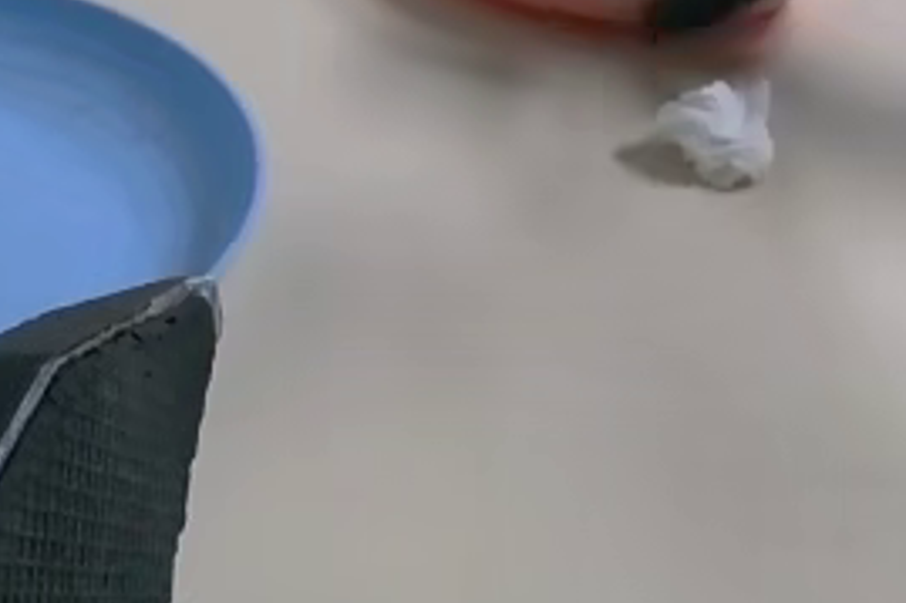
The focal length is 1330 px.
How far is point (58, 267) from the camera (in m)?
0.311
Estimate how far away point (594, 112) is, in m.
0.424
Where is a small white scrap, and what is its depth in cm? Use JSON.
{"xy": [708, 122], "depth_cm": 41.5}
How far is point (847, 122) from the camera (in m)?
0.448
